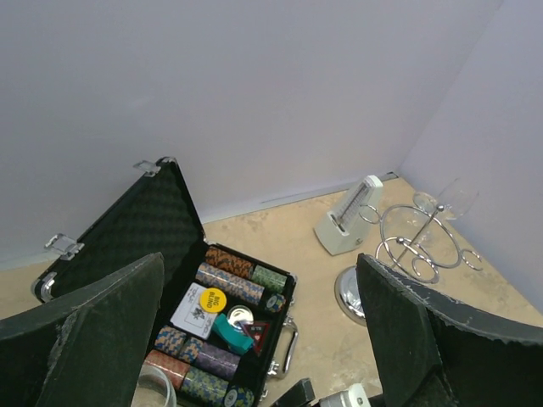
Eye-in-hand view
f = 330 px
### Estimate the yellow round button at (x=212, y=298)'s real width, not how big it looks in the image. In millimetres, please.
49 millimetres

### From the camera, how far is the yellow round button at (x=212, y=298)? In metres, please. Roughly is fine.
0.62 metres

